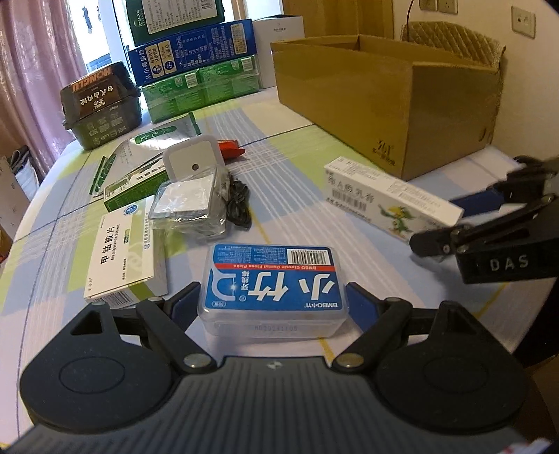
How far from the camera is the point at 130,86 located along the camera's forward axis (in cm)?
46.9

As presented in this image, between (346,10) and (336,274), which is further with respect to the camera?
(346,10)

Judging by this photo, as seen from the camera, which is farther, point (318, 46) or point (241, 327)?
point (318, 46)

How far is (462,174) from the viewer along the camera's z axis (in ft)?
0.852

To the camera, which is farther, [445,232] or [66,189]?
[66,189]

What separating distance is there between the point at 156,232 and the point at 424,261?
0.766ft

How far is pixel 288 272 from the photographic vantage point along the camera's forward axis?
0.144 meters

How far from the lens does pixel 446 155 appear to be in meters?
0.264

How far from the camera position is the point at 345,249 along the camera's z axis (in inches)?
8.12

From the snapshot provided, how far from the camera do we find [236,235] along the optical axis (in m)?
0.237

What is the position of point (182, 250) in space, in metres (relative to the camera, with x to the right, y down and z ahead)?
(-0.086, 0.026, 0.231)

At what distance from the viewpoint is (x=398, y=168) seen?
0.254m

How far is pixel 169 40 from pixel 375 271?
57.2 centimetres

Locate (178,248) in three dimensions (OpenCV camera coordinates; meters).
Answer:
(-0.091, 0.024, 0.235)

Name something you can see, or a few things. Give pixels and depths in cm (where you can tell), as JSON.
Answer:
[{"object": "wrapped adapter", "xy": [187, 203], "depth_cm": 22.5}, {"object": "blue label", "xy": [273, 283], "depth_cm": 13.9}, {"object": "green box", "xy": [129, 189], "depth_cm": 27.3}, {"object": "white medicine box", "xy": [121, 258], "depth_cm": 19.6}, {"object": "black cable", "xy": [239, 206]}, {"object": "dark tub", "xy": [101, 105], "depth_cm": 43.9}]

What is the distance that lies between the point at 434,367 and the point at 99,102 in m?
0.648

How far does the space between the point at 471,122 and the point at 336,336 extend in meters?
0.307

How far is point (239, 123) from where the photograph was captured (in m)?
0.440
